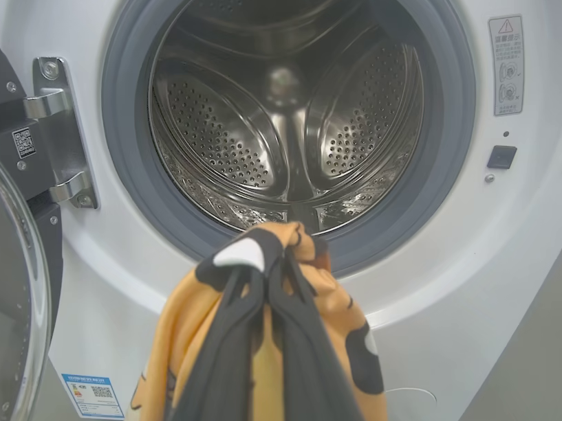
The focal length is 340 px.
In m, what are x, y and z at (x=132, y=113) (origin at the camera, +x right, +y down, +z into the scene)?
(-0.130, -0.085, 0.285)

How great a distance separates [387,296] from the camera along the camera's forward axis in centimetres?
39.5

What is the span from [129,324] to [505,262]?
417 mm

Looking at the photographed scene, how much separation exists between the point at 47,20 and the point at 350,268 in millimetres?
362

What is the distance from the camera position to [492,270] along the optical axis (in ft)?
1.177

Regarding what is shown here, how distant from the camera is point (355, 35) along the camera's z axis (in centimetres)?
50.1

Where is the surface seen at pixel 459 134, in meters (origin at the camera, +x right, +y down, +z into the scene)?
(0.161, -0.069, 0.300)

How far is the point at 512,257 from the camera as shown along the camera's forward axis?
351 millimetres

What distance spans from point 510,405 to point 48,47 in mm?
795

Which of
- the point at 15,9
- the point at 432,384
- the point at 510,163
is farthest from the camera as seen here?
the point at 432,384

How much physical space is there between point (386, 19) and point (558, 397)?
0.689 m

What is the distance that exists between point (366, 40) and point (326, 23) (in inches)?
2.70

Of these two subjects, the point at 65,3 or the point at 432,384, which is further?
the point at 432,384

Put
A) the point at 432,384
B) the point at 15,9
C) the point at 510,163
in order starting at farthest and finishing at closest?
1. the point at 432,384
2. the point at 510,163
3. the point at 15,9

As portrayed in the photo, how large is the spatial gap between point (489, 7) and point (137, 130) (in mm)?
309

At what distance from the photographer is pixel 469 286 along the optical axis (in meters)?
0.369

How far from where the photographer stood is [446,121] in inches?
11.61

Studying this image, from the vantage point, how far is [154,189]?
327mm

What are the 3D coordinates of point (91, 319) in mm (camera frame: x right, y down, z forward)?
(-217, 125, 384)

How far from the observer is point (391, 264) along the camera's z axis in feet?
1.237

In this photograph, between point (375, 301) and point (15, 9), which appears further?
point (375, 301)

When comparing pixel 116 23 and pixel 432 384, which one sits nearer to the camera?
pixel 116 23

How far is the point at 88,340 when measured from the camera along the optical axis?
1.310 ft
